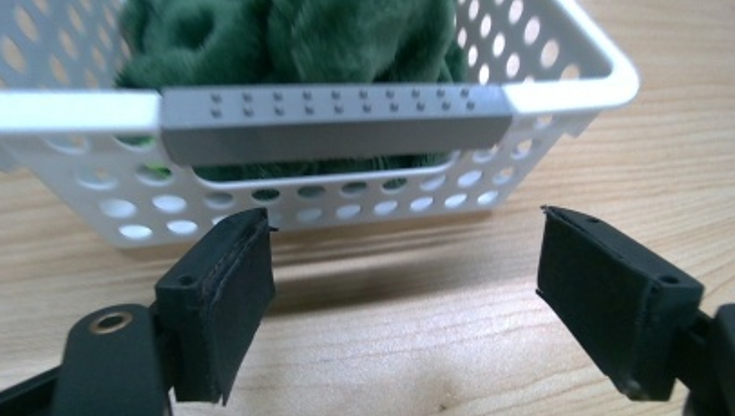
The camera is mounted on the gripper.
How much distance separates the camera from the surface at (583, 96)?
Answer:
4.1 inches or so.
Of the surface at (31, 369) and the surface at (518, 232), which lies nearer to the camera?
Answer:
the surface at (31, 369)
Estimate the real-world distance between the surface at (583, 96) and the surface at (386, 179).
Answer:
That's roughly 2.4 inches.
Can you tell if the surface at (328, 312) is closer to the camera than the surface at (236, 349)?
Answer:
no
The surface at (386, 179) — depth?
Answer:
Estimated at 5.1 inches.
